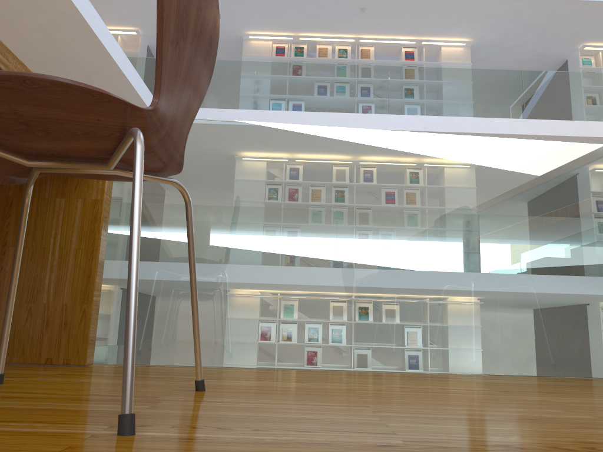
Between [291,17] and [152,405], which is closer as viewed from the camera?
[152,405]

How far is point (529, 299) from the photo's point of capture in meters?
1.64

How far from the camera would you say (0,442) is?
47 cm

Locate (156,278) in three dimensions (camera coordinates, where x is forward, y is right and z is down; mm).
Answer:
(1553, -432, 155)

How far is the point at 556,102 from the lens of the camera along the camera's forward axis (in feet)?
23.1

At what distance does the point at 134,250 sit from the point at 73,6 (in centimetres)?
495

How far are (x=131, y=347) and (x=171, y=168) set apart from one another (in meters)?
0.41

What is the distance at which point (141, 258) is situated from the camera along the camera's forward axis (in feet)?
5.12

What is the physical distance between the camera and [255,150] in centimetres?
166

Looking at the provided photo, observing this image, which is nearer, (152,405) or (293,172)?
(152,405)

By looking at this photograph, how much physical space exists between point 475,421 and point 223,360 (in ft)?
3.16

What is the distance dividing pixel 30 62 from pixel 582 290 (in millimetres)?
5810

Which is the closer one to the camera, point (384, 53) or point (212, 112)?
point (212, 112)

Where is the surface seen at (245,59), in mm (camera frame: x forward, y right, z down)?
(8343, -898, -2667)

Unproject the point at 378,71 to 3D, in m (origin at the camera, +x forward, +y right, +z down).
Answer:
(7.12, 1.05, -2.11)

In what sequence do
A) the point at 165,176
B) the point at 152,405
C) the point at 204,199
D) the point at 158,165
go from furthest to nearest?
the point at 204,199, the point at 165,176, the point at 158,165, the point at 152,405

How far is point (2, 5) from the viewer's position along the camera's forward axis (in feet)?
15.5

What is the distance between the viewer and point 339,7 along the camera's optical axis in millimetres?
7585

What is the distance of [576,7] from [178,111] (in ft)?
27.2

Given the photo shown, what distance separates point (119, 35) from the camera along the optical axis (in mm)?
8414

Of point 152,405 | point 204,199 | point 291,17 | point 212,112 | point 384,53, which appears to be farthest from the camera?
point 384,53

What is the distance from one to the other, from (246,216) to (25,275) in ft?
2.08

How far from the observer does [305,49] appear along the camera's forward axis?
8393 millimetres
